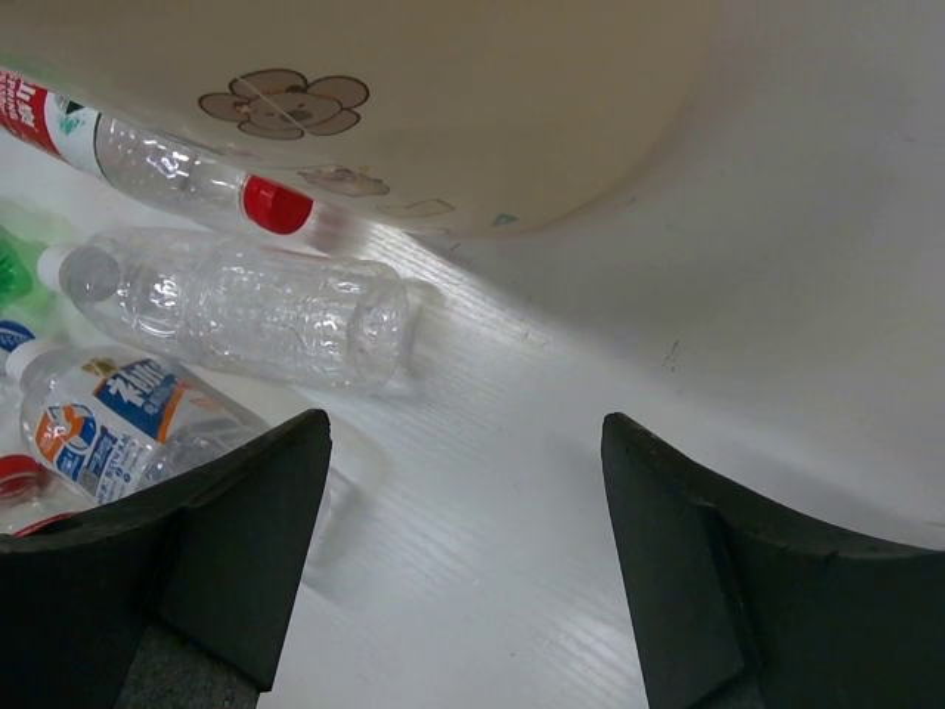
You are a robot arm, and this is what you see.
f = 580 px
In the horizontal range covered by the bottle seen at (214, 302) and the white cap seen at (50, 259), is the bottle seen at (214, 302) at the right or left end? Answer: right
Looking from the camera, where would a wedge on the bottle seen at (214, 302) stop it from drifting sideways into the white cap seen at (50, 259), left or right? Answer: left
